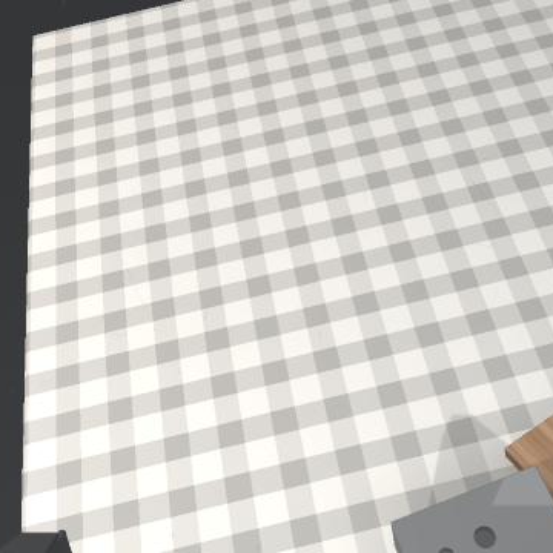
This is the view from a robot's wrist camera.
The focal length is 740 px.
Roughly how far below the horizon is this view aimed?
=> Approximately 55 deg.
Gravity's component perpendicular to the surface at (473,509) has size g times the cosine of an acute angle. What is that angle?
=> Approximately 0 deg.
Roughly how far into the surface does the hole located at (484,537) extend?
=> Approximately 0.007 m.
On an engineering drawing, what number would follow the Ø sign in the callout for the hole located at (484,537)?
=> Approximately 0.008 m.
